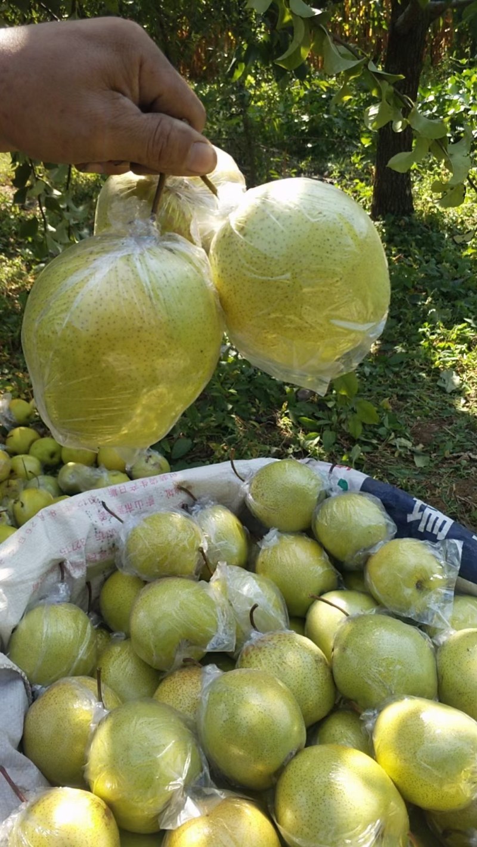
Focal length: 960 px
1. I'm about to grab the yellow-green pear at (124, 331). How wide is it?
Close to 89 mm.
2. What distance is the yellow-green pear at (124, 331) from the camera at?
It's about 422 mm away.
